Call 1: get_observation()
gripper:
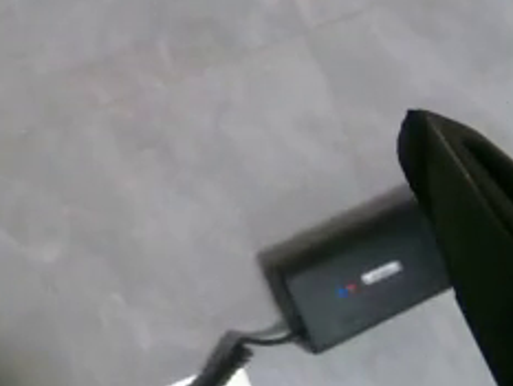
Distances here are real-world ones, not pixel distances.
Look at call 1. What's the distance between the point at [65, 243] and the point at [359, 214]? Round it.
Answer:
33 centimetres.
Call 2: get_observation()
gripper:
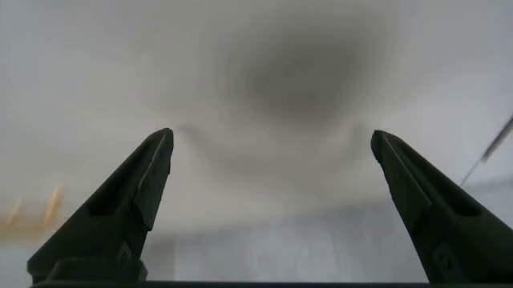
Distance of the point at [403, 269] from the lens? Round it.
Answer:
55 centimetres.
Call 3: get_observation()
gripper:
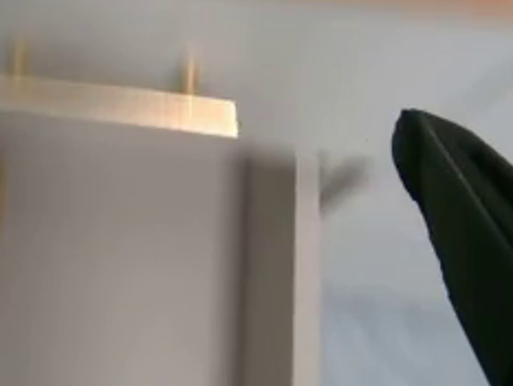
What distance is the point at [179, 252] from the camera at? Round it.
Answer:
65 centimetres.
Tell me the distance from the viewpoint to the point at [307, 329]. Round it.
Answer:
52 centimetres.
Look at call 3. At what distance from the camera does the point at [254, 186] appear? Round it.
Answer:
64 centimetres.
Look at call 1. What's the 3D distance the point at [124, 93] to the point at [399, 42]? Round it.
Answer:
32 centimetres.
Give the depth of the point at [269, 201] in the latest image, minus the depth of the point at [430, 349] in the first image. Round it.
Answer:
-26 centimetres.
